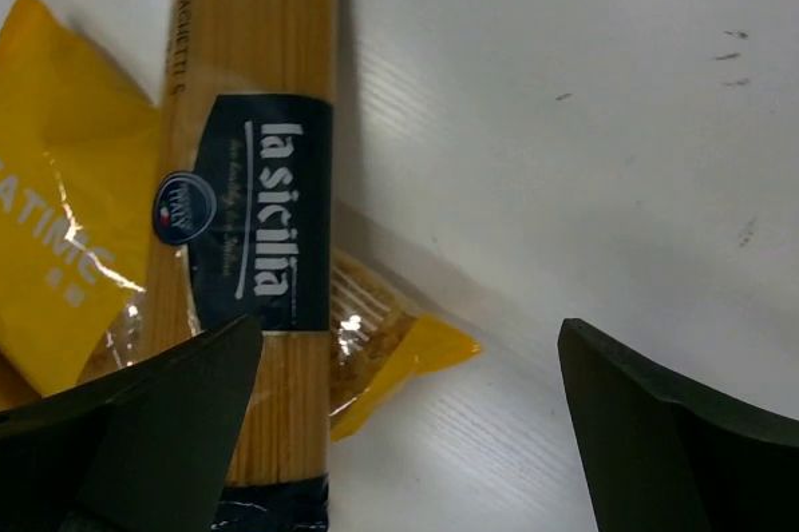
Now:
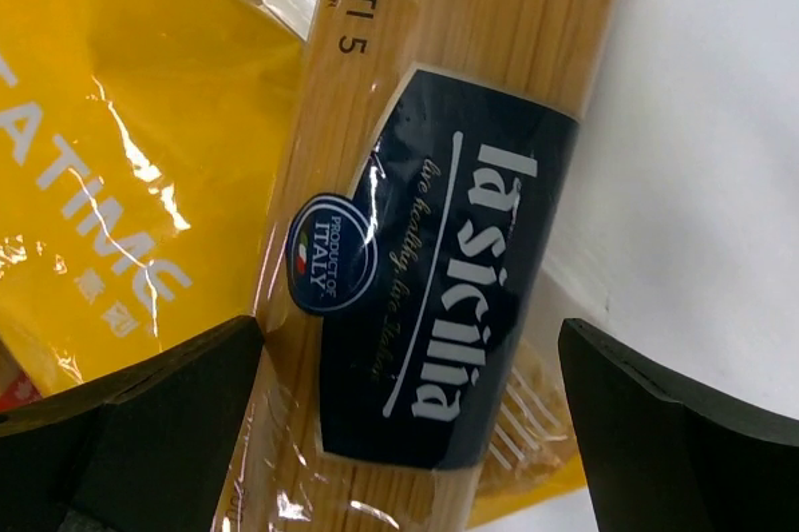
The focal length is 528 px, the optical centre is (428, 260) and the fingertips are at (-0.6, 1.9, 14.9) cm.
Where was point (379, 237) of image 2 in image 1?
[212, 189]
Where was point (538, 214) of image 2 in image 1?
[311, 155]
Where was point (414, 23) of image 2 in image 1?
[207, 69]
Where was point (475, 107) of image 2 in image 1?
[255, 106]
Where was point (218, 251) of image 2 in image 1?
[129, 235]
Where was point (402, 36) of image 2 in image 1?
[204, 77]
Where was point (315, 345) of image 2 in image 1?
[185, 264]
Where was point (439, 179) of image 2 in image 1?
[242, 149]
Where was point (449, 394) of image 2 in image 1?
[278, 276]
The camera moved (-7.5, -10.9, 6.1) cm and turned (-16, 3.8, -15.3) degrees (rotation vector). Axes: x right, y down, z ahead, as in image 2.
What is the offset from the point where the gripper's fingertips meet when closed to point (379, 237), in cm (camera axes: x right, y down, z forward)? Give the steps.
Same point in image 1: (212, 189)
Lens distortion: small
Corrected for the turn = (212, 189) rotated by (16, -3.8, 15.3) degrees = (197, -44)
Parallax in y = -44 - 237 = -281 px
Pixels from centre = -44 - 260 = -304 px
Depth = (focal length · move down - pixels from centre · move ahead) / parallax = (528 · (-10.9) - (-304) · 6.1) / (-281) = (-5755.2 - (-1854.4)) / (-281) = -3900.8 / (-281) = 13.9 cm
Right of the camera = (x - centre x) · depth / focal length = (379 - 428) · 13.9 / 528 = -1.3 cm
Down from the camera = (y - centre y) · depth / focal length = (237 - 260) · 13.9 / 528 = -0.6 cm
Offset = (right, down, depth) - fingertips = (-1.3, -0.6, 13.9) - (-0.6, 1.9, 14.9) = (-0.7, -2.5, -1.0) cm
If I closed now, would that point be between the fingertips? no
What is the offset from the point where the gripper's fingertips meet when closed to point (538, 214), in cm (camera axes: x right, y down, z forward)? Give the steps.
Same point in image 1: (311, 155)
Lens distortion: small
Corrected for the turn = (311, 155) rotated by (16, -3.8, 15.3) degrees = (316, -51)
Parallax in y = -51 - 214 = -265 px
Pixels from centre = -51 - 260 = -311 px
Depth = (focal length · move down - pixels from centre · move ahead) / parallax = (528 · (-10.9) - (-311) · 6.1) / (-265) = (-5755.2 - (-1897.1)) / (-265) = -3858.1 / (-265) = 14.6 cm
Right of the camera = (x - centre x) · depth / focal length = (538 - 428) · 14.6 / 528 = 3.0 cm
Down from the camera = (y - centre y) · depth / focal length = (214 - 260) · 14.6 / 528 = -1.3 cm
Offset = (right, down, depth) - fingertips = (3.0, -1.3, 14.6) - (-0.6, 1.9, 14.9) = (3.6, -3.2, -0.3) cm
If I closed now, would that point be between the fingertips? no
